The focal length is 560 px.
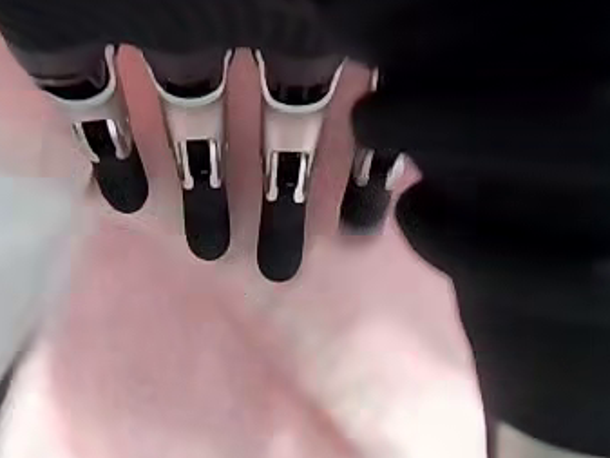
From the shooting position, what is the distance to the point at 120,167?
149 millimetres

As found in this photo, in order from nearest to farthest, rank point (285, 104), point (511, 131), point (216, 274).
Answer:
point (511, 131), point (285, 104), point (216, 274)

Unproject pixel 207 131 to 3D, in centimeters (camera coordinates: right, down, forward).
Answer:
(-2.5, -2.4, 14.4)

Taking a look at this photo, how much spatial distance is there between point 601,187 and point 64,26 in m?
0.069

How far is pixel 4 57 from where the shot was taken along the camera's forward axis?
145mm

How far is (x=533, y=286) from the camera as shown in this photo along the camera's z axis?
57mm

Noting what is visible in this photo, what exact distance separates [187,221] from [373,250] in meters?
0.060

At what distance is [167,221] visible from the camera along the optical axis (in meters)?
0.177

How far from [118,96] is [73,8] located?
5.4 centimetres

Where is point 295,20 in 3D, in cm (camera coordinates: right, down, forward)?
(-0.1, -2.5, 7.4)

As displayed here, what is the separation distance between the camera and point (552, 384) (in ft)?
0.200

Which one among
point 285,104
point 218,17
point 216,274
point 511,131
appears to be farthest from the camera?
point 216,274

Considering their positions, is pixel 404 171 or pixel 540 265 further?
pixel 404 171

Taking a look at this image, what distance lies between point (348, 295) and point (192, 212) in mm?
59

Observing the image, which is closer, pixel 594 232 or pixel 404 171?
pixel 594 232

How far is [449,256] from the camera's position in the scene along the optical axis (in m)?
0.064

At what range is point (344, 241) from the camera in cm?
18.3

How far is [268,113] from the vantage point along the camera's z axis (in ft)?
0.430

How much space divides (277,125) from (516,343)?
85 mm

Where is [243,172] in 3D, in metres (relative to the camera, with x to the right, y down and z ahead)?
(-0.019, -0.016, 0.172)

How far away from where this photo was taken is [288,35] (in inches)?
3.05
